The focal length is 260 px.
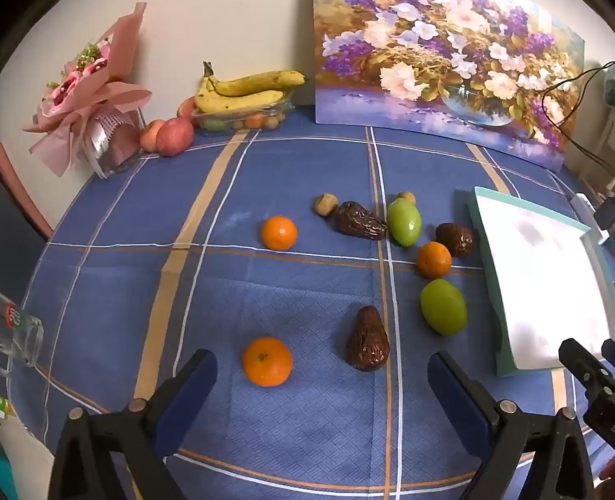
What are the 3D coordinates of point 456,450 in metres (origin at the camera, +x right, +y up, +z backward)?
(0.121, -0.160, -0.131)

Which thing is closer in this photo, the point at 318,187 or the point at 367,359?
the point at 367,359

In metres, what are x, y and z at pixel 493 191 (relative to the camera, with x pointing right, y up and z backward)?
(0.240, 0.084, -0.262)

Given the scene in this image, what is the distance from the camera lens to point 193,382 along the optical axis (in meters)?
0.075

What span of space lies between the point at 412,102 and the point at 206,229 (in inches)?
15.43

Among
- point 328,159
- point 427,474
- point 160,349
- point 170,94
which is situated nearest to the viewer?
point 427,474

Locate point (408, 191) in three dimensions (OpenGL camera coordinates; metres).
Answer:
(0.116, 0.070, -0.274)

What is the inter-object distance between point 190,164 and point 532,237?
53.3cm

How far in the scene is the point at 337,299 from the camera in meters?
0.222

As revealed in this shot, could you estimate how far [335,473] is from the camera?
0.440ft

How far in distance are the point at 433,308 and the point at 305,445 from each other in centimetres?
15.0

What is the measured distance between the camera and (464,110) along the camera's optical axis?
35.1cm

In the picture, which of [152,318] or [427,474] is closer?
[427,474]

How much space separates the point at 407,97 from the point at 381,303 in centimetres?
36.4

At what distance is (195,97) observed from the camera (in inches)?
15.04

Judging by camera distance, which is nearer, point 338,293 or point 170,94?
point 338,293

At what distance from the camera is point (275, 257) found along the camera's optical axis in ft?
0.830

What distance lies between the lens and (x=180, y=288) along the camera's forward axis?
237mm

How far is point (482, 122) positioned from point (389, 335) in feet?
1.456

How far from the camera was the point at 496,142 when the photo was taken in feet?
1.217

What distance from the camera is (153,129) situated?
0.387 meters

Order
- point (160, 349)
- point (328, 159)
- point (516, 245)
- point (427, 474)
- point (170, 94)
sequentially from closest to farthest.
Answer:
1. point (427, 474)
2. point (160, 349)
3. point (516, 245)
4. point (328, 159)
5. point (170, 94)

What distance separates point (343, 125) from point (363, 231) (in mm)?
265
